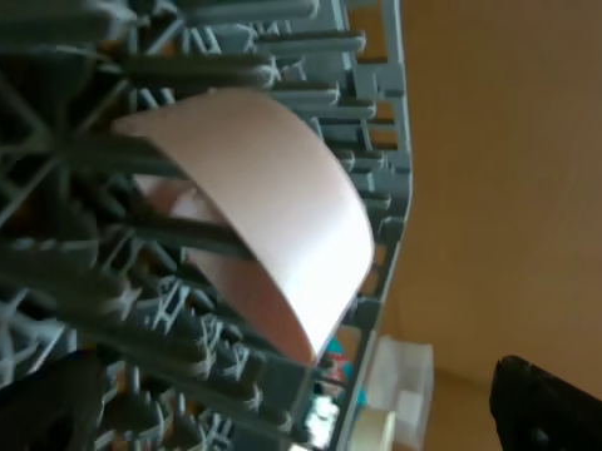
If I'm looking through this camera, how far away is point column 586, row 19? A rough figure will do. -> Depth: 38 cm.
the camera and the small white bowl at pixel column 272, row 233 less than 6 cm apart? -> no
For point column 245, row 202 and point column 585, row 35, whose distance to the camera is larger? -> The more distant is point column 585, row 35.
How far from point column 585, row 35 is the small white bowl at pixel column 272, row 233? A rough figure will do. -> My estimate is 43 cm.
